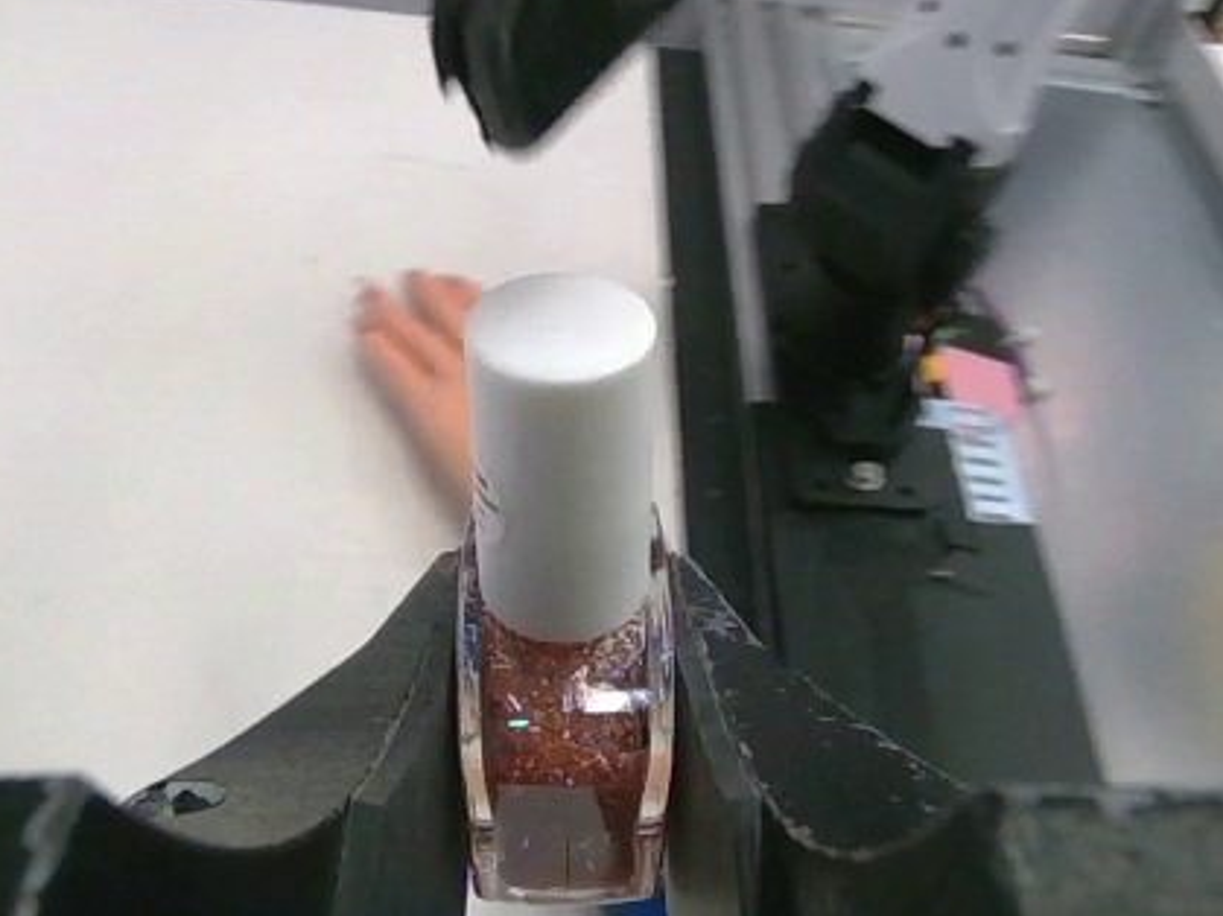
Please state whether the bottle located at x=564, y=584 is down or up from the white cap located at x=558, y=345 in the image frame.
down
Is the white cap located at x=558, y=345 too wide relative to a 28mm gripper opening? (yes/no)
no
